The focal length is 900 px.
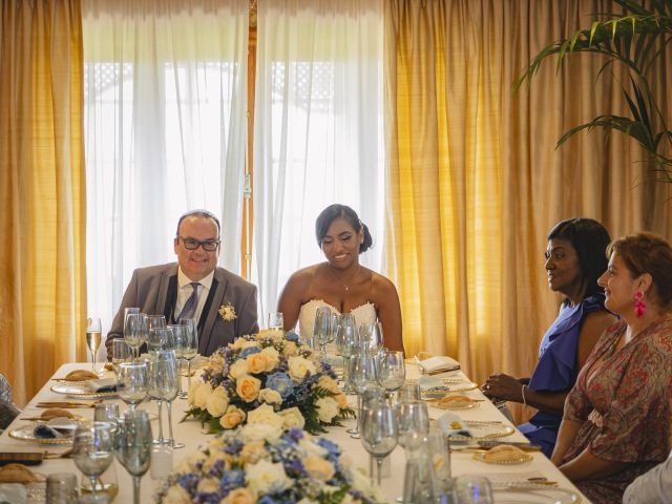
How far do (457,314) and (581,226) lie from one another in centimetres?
197

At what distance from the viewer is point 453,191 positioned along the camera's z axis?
5.61 meters

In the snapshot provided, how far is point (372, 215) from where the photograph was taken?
5.66m

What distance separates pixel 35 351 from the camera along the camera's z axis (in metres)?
5.56

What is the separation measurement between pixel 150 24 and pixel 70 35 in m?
0.49

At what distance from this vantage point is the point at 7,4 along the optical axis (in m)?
5.45

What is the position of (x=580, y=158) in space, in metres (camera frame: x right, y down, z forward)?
(1.53, -0.59, 5.62)

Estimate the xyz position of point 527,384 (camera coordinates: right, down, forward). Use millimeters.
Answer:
(843, 585, 3945)

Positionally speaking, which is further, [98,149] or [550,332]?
[98,149]

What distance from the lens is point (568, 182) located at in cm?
562

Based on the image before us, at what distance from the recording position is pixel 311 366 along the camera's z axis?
8.43ft

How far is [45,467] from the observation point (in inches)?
89.5

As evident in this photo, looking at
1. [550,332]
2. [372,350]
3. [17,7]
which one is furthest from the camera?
[17,7]

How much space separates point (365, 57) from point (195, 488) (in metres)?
4.53

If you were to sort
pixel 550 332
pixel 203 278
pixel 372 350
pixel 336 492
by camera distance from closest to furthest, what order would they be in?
pixel 336 492 → pixel 372 350 → pixel 550 332 → pixel 203 278

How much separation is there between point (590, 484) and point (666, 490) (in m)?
0.69

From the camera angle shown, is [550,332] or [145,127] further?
[145,127]

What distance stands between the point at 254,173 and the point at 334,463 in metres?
4.31

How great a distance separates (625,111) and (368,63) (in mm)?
1631

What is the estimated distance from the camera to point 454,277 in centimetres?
565

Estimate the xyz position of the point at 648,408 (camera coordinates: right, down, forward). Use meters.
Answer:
(0.94, 0.47, 2.70)

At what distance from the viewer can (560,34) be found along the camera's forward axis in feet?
18.2

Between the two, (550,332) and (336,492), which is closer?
(336,492)
